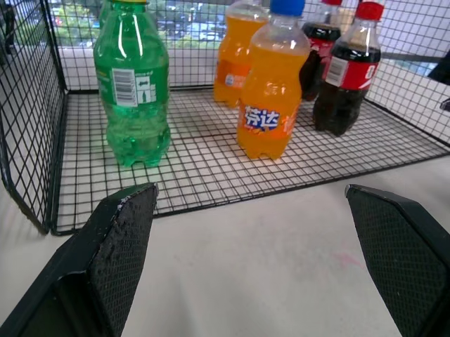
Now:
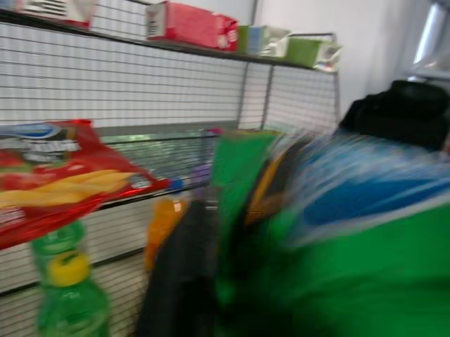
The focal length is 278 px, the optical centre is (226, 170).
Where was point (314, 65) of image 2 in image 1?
out of view
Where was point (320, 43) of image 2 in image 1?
out of view
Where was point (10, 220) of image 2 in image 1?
out of view
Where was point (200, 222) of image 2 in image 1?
on the gripper
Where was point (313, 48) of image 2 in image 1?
out of view
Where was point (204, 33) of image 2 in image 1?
out of view
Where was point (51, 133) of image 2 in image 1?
out of view
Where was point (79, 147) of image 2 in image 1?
out of view
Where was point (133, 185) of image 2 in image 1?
out of view
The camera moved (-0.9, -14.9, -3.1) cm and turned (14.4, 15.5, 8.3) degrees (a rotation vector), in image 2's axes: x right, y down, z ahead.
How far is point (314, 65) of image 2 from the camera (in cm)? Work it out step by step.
In image 1: out of view, so can't triangulate
Depth ≈ 40.6 cm
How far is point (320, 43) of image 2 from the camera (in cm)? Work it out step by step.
In image 1: out of view, so can't triangulate
Depth ≈ 39.4 cm
